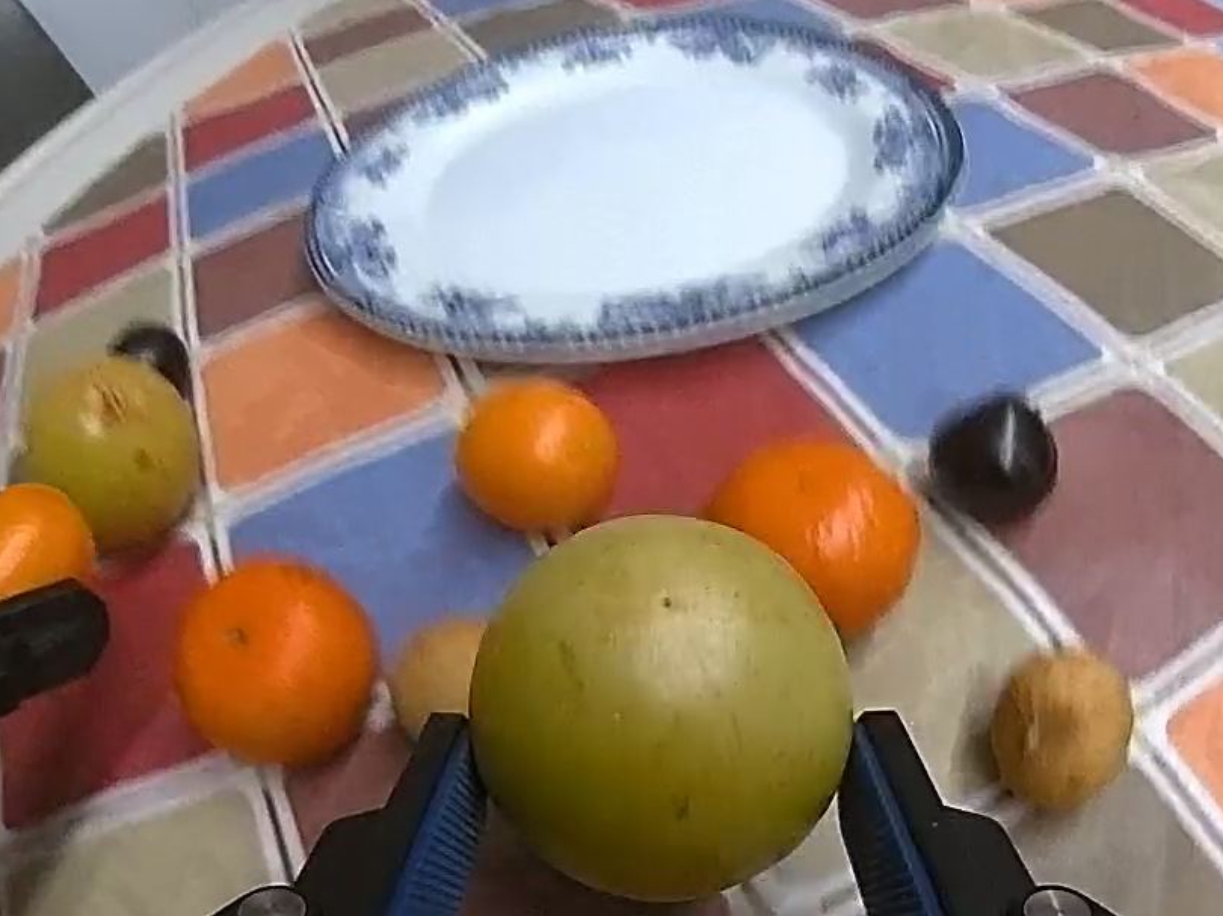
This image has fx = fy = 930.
Which way, right or left, would the yellow-green round fruit at (106, 429) travel in the picture if someone kicked it straight at the dark fruit at (995, 462)? Answer: Right
If each half of the frame held a separate inventory, which half's inventory, left or right, would contain the yellow-green round fruit at (106, 429)? Answer: Left
